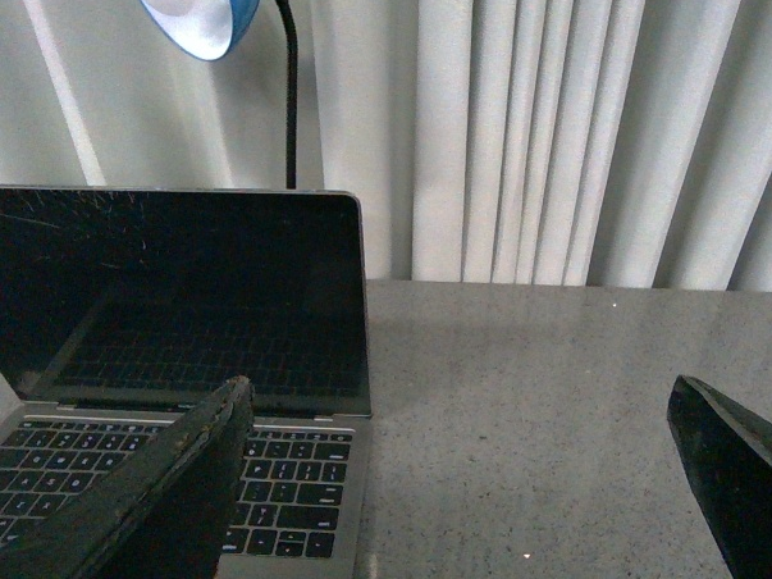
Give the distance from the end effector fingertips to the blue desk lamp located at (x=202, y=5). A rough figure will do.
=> About 38 cm
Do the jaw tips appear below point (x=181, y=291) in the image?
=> Yes
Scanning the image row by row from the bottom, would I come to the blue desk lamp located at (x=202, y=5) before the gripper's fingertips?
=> No
